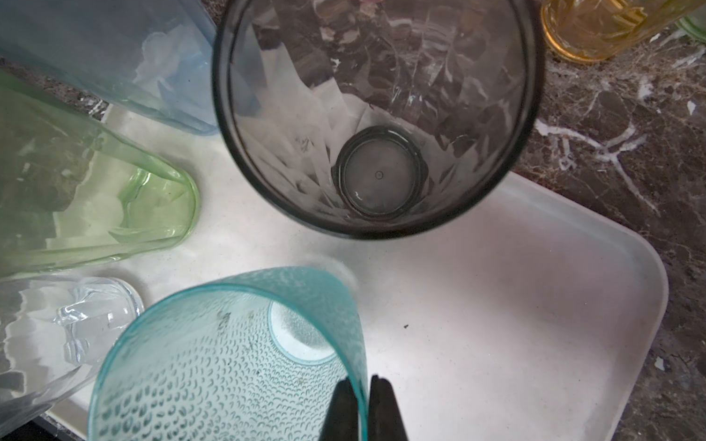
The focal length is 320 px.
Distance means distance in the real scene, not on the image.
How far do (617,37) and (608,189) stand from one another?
0.282 ft

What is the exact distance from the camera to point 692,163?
0.20 m

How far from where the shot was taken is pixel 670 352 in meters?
0.20

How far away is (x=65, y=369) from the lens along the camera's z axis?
0.17 m

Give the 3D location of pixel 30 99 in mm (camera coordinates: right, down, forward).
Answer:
(-119, -42, 118)

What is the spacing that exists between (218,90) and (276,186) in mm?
27

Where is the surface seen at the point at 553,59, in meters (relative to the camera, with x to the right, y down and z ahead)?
(0.139, -0.104, 0.215)

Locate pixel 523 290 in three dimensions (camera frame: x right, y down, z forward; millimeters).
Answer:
(110, 43, 203)

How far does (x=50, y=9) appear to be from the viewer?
0.10 metres

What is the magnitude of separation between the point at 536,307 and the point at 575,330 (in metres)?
0.03

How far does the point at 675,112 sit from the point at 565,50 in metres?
0.08

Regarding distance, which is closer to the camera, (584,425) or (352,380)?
(352,380)

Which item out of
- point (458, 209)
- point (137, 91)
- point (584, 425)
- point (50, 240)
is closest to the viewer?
point (458, 209)

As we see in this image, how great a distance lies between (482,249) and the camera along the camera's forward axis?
0.21 m

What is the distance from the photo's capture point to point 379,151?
21.8 centimetres

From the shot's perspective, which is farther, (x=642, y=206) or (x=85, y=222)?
(x=642, y=206)

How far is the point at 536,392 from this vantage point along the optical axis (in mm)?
198

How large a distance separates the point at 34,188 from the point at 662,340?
331 mm

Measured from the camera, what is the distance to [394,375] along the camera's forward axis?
8.18 inches

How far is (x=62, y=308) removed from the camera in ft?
0.56

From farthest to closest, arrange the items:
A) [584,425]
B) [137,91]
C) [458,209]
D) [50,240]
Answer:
1. [584,425]
2. [137,91]
3. [50,240]
4. [458,209]

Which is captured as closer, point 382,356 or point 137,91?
point 137,91

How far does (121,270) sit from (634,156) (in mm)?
362
